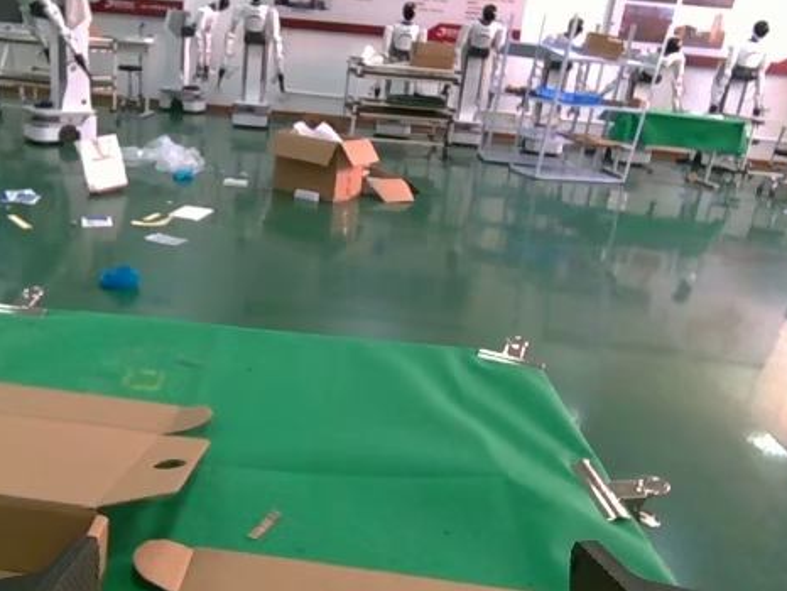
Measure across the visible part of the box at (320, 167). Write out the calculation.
Actual span ~ 60.9 cm
Opposite edges: (276, 162), (364, 172)
Apparent span = sqrt((364 - 276)**2 + (172 - 162)**2) = 89 px
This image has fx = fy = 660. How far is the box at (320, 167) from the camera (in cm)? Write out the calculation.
Depth = focal length * actual span / apparent span = 660 * 60.9 / 89 = 451.6 cm
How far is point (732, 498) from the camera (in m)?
1.845
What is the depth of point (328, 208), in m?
4.351
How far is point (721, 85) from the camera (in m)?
6.307
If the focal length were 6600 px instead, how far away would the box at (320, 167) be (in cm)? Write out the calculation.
Depth = focal length * actual span / apparent span = 6600 * 60.9 / 89 = 4516.2 cm
